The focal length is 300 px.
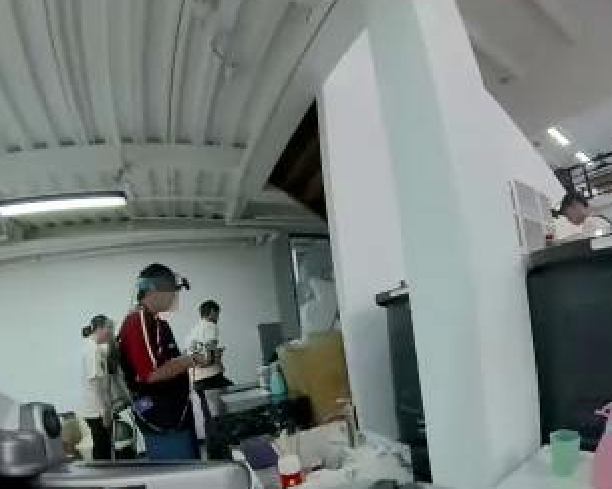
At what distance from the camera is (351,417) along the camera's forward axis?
893 millimetres

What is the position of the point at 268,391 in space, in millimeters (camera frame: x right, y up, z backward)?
(-275, -919, -1841)

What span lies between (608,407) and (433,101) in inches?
30.89

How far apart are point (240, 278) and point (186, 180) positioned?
4.208 ft

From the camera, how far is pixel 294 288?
2.351 meters

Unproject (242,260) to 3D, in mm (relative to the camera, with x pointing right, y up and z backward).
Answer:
(-787, -184, -3925)

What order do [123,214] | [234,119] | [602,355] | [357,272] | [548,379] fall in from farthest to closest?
[123,214] > [234,119] > [357,272] > [548,379] > [602,355]

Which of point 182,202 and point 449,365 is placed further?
point 182,202

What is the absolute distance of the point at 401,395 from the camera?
1209 mm

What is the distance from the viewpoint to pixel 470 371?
1.795 ft

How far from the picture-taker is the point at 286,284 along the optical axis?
2507 mm

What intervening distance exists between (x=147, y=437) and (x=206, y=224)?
2.728 meters

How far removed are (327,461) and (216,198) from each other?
3.098 meters

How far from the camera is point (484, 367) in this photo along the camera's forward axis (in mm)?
519

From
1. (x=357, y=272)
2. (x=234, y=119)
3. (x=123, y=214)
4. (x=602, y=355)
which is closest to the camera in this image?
(x=602, y=355)

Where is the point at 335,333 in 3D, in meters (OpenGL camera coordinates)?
(0.152, -0.487, -1.658)

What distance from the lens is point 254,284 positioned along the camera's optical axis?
386.9 centimetres

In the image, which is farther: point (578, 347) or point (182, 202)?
point (182, 202)

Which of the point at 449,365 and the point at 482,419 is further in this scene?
the point at 449,365

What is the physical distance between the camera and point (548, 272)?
646 mm

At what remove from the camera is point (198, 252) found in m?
3.795

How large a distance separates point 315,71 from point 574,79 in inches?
231.44

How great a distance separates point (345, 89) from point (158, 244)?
2.752m
